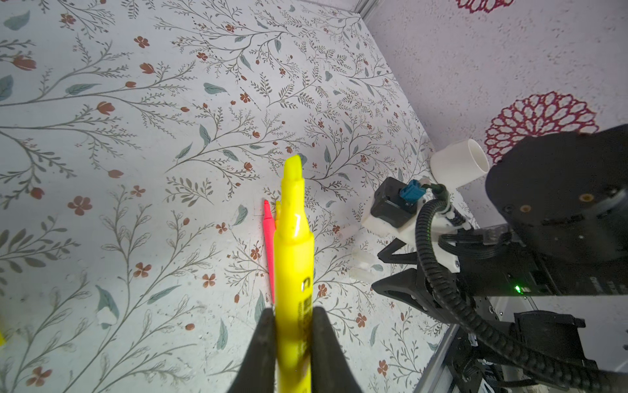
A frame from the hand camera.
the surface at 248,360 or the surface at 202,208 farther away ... the surface at 202,208
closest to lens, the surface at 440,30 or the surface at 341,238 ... the surface at 341,238
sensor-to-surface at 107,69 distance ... 25.6 centimeters
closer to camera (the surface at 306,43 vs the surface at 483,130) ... the surface at 306,43
